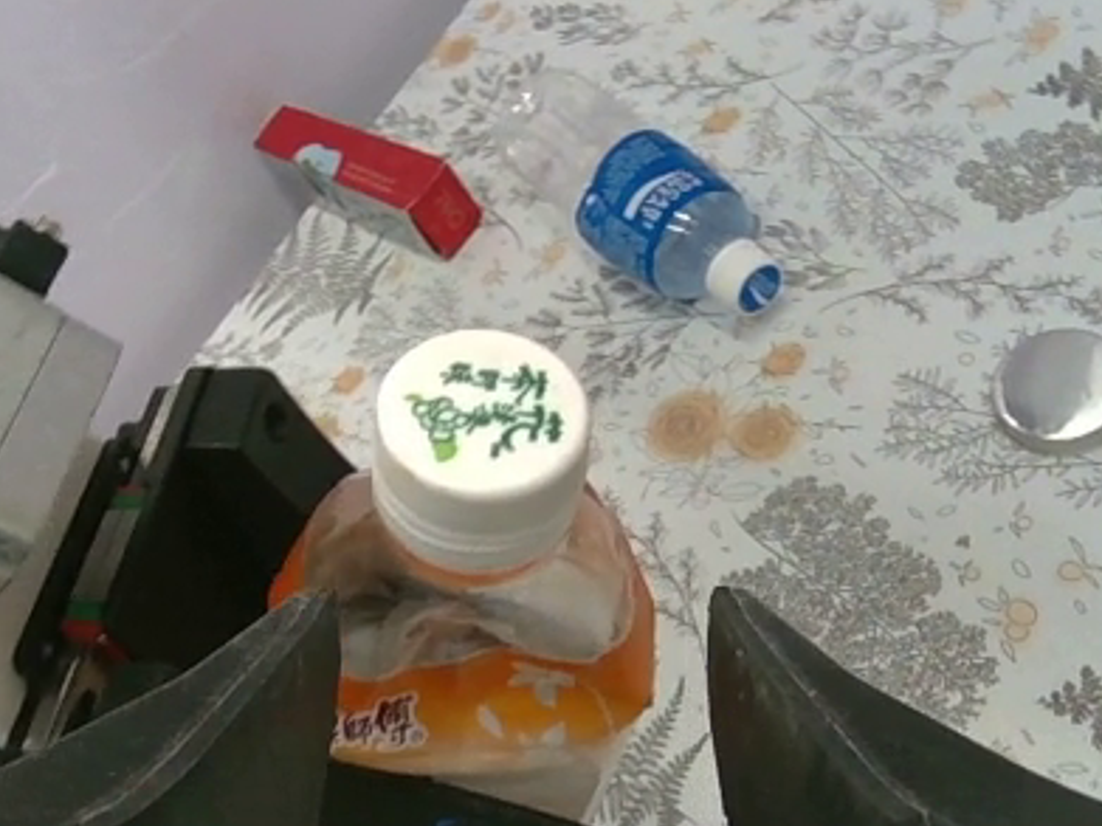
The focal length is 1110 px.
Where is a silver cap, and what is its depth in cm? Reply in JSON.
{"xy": [1066, 384], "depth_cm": 44.1}
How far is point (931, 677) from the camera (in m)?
0.424
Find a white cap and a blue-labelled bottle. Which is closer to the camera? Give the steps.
White cap: pixel (483, 418), depth ≈ 14.8 cm
Blue-labelled bottle: pixel (663, 221), depth ≈ 52.5 cm
Depths: 14.8 < 52.5
Answer: white cap
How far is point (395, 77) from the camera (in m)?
0.836
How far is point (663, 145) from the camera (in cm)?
55.4
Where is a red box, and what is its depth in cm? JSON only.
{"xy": [390, 187], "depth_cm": 66.4}
